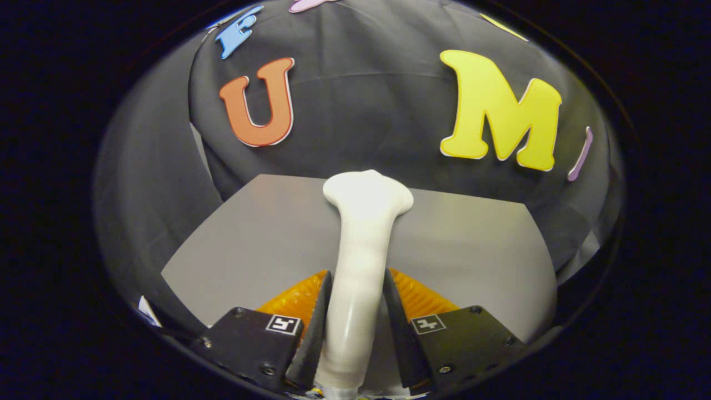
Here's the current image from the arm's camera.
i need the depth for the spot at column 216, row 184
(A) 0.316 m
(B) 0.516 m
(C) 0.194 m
(B)
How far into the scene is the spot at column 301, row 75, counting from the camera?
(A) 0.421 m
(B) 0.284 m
(B)
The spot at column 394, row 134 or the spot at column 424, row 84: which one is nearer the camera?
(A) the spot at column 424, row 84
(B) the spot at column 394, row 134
(A)
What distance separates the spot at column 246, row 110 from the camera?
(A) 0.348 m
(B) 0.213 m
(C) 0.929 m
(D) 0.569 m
(A)
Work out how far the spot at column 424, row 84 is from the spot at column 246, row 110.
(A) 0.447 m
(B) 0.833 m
(A)
